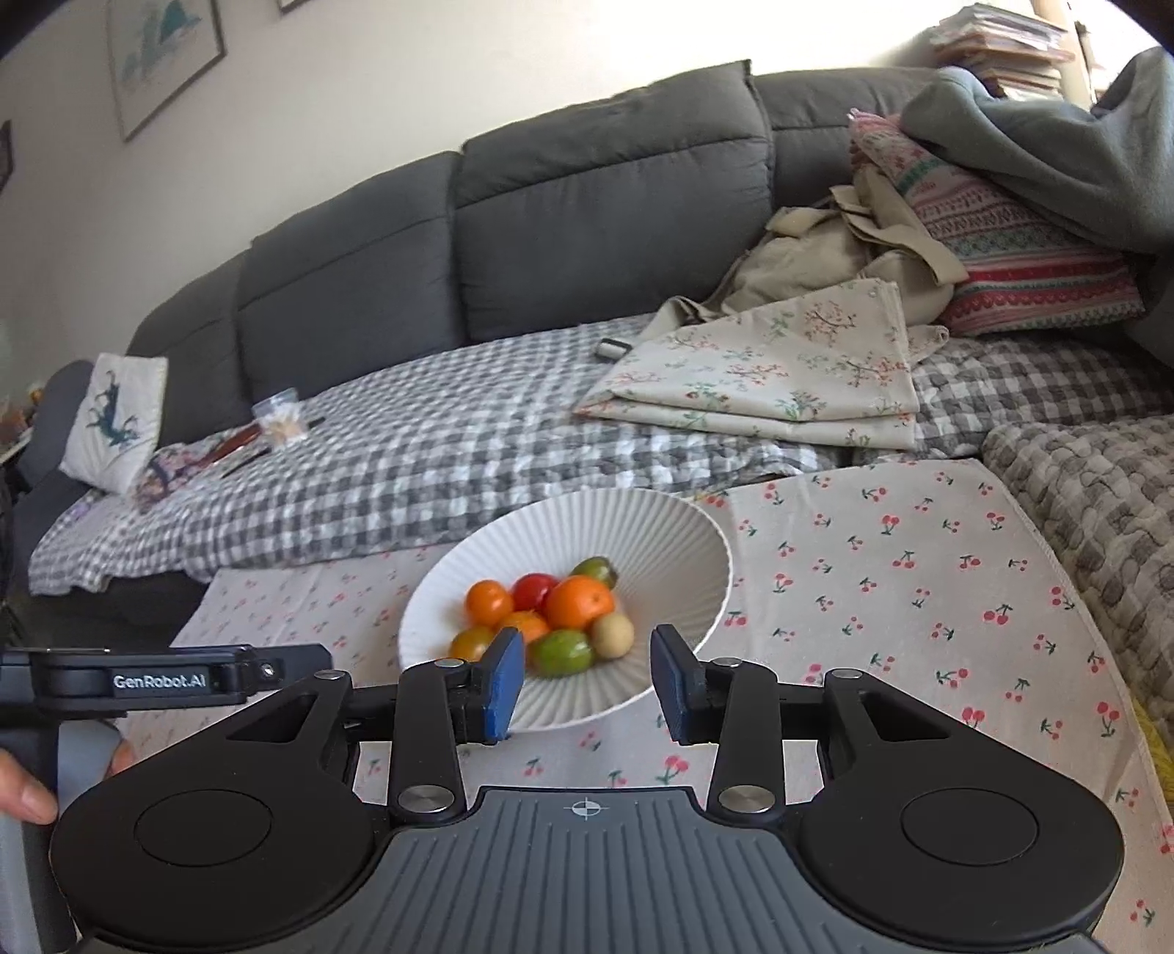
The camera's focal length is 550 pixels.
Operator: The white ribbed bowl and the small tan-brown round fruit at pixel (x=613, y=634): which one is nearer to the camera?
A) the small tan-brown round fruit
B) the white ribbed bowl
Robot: A) the small tan-brown round fruit
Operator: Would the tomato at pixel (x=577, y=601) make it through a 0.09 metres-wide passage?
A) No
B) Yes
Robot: B) Yes
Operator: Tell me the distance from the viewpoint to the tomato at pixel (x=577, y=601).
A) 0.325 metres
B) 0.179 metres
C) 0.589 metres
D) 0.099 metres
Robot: A) 0.325 metres
